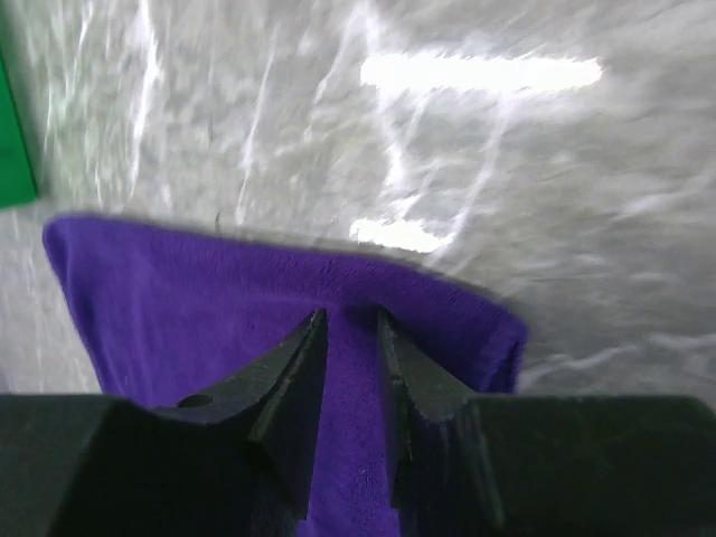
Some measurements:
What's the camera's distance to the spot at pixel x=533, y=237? 11.5 cm
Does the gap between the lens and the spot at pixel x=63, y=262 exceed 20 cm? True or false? True
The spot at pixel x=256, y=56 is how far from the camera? 15.1 cm
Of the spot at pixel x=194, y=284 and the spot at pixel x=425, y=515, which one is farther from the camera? The spot at pixel x=194, y=284
